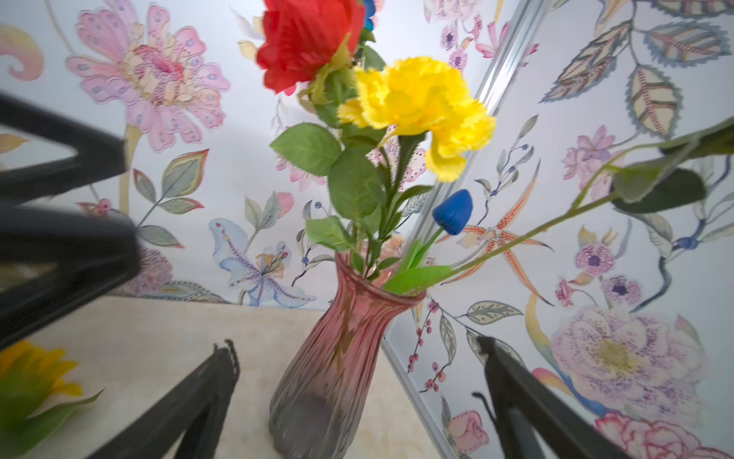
Reading the image line by line, starting at the top like a page of text, which of the pink vase or the ruffled yellow flower @ (414, 96) comes earlier? The ruffled yellow flower
For a time-of-flight sensor at the lens, would the pink vase or the ruffled yellow flower @ (414, 96) return its echo earlier? Answer the ruffled yellow flower @ (414, 96) or the pink vase. The ruffled yellow flower
Would a sideways shift to the camera's left take the gripper toward or away from the pink vase? Toward
